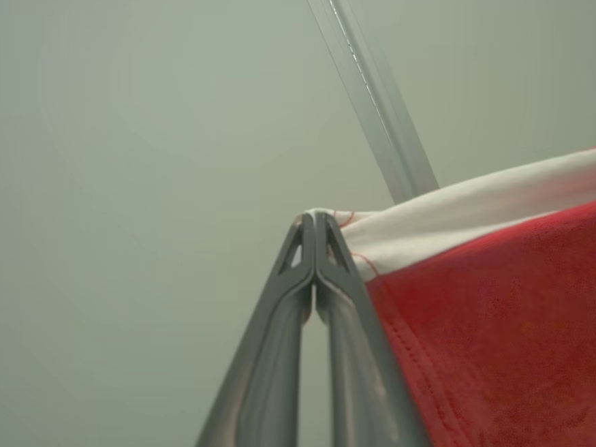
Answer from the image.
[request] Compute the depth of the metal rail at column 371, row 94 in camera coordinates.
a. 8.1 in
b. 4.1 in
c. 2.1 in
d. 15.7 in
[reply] d
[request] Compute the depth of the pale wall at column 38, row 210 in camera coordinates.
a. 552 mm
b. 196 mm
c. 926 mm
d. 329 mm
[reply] d
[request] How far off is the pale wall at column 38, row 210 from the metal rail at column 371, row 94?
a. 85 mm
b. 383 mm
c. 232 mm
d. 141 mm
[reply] b
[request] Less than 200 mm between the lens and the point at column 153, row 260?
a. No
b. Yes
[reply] a
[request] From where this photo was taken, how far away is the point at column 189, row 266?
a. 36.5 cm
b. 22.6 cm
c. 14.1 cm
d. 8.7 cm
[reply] a
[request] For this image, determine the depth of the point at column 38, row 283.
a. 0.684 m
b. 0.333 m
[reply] b
